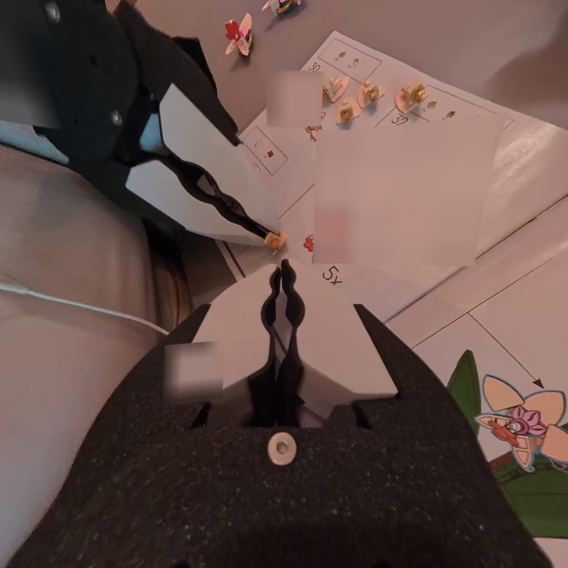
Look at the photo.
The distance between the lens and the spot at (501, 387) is 0.10 m.
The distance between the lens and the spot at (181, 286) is 0.23 m.
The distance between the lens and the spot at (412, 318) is 0.12 m.
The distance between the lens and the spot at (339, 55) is 0.18 m.
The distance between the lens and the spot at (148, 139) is 0.14 m.
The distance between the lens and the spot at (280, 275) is 0.13 m.
